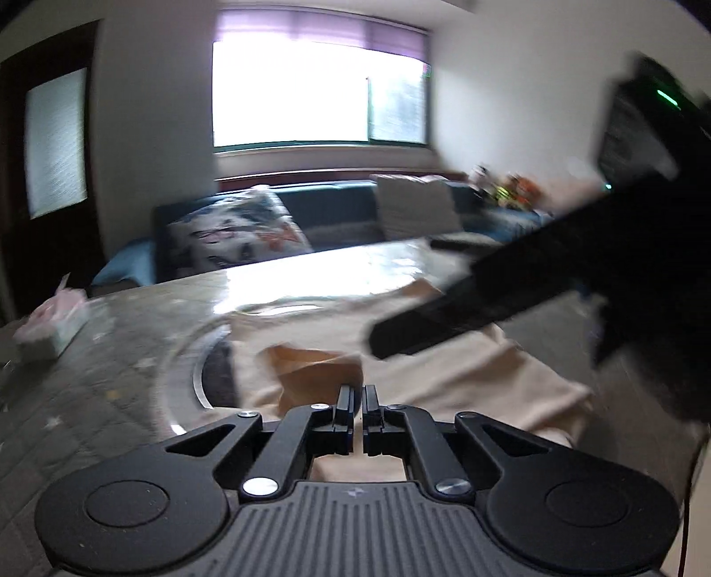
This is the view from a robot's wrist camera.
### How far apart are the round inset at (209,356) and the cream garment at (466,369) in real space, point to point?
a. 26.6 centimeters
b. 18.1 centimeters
a

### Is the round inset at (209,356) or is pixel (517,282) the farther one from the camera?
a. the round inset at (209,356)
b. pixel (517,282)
a

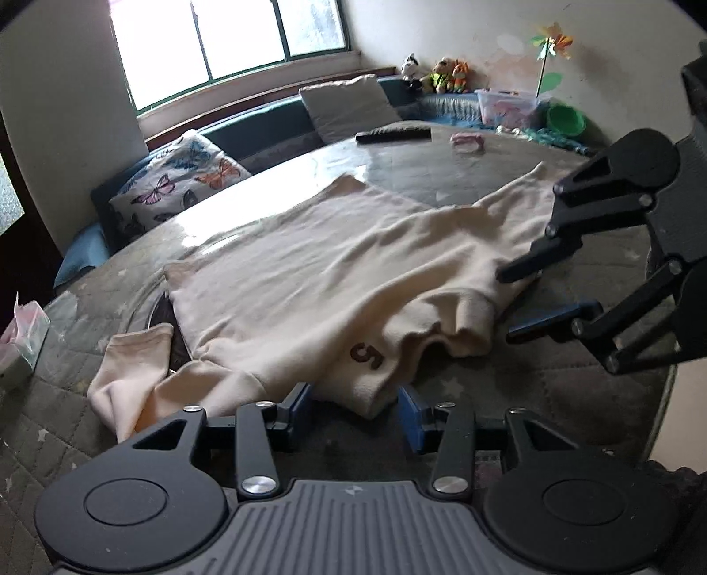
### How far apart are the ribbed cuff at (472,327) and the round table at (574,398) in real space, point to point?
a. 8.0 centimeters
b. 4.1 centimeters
a

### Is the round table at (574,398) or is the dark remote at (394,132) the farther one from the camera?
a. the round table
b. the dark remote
b

